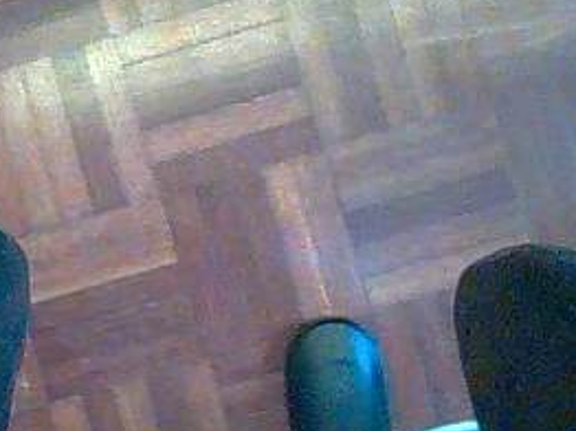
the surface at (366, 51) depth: 0.66 m.
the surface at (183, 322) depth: 0.66 m.
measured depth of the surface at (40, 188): 0.66 m.
